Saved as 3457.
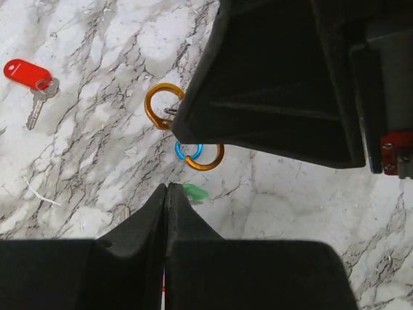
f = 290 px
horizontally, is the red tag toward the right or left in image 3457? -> left
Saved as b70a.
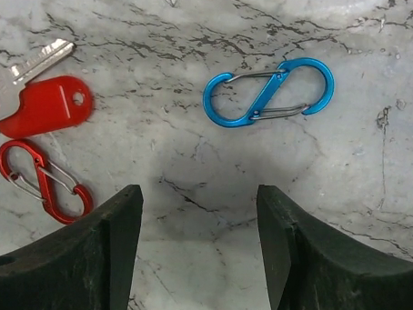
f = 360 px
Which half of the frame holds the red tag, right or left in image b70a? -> left
